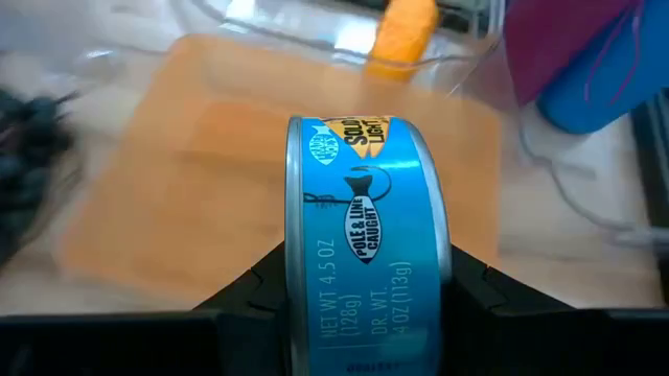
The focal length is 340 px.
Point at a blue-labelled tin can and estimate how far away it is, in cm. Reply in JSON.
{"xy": [368, 245], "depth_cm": 6.9}
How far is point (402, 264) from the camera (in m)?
0.069
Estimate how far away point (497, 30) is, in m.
0.240
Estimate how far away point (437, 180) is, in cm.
7.8
